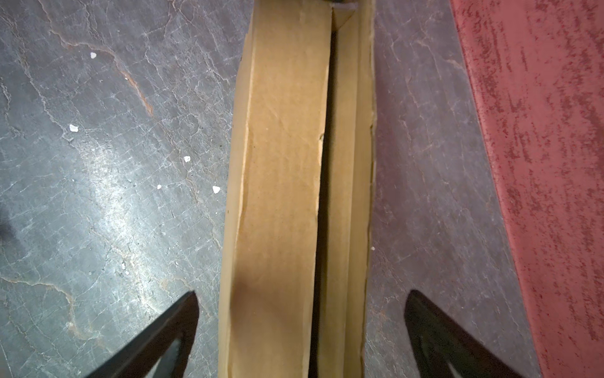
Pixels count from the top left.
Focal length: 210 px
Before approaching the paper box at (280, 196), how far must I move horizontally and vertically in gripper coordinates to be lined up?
Left by 1.2 centimetres, up by 2.5 centimetres.

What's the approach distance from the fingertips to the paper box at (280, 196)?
4.9 centimetres.

